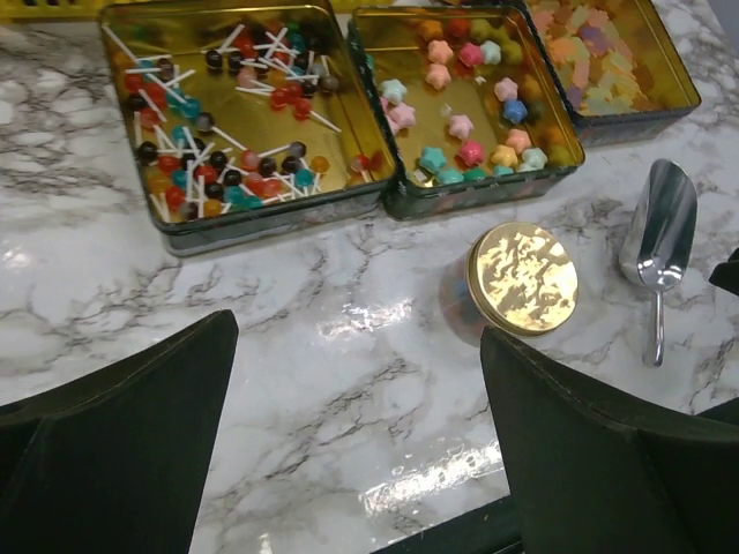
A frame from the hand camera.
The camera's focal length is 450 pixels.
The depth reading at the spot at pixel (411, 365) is three hundred forty-three millimetres.
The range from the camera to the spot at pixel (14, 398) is two hundred seventy-one millimetres.
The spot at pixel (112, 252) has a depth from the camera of three hundred ten millimetres.
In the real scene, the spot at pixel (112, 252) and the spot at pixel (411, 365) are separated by two hundred twenty-eight millimetres, point to point.
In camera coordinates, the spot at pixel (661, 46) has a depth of four hundred seventy millimetres.
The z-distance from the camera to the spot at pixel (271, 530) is two hundred eighty-seven millimetres.
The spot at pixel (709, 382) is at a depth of four hundred thirteen millimetres.
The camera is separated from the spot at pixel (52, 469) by sixty-seven millimetres.
